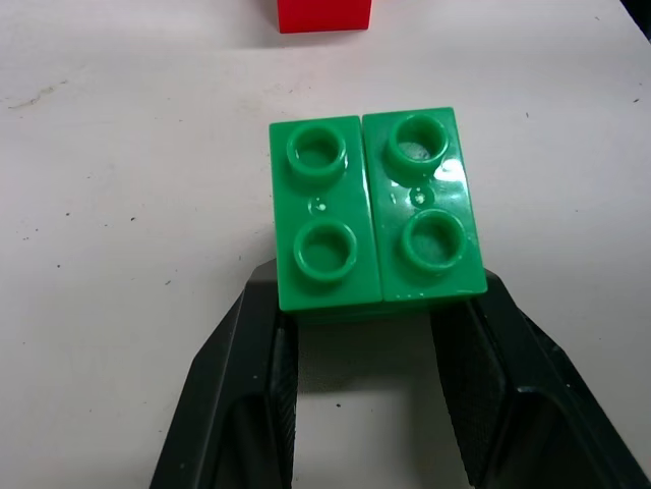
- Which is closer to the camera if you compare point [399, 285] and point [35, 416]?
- point [399, 285]
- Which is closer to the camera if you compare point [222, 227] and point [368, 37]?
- point [222, 227]
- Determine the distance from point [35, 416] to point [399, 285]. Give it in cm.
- 9.1 cm
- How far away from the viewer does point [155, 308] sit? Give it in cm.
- 10.2 cm
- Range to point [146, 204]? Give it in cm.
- 11.4 cm
